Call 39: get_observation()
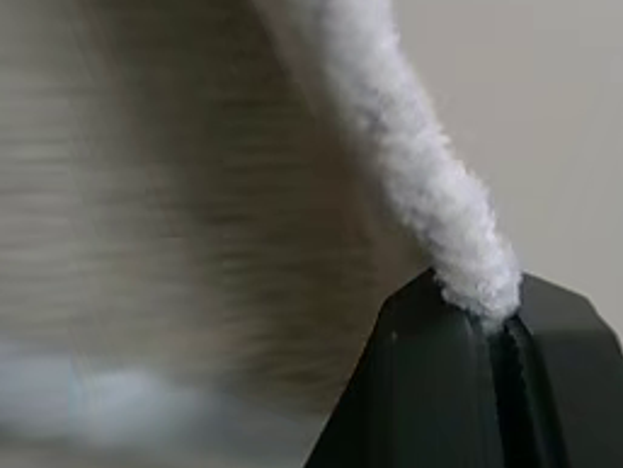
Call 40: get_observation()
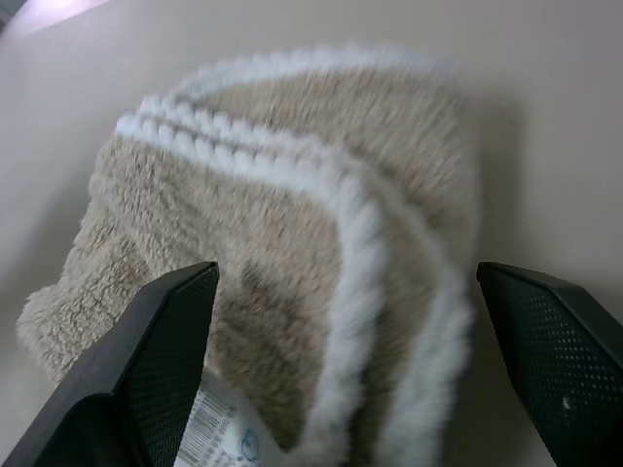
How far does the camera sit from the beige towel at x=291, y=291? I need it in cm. 9.9
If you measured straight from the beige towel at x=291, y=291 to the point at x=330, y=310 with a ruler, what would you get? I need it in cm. 1.2
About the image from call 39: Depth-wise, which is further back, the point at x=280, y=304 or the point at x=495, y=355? point at x=280, y=304
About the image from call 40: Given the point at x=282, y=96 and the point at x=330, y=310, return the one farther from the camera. point at x=282, y=96
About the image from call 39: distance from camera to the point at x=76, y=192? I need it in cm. 9.2
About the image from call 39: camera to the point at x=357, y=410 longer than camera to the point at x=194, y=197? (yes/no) no
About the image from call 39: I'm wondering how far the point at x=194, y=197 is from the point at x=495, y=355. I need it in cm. 3.4
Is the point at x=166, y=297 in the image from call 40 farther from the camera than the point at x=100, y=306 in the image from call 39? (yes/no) no
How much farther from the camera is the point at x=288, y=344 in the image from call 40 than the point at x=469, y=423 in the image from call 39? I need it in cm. 2.5
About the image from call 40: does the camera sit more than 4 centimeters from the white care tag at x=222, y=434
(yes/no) yes
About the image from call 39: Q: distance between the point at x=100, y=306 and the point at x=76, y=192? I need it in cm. 1.2
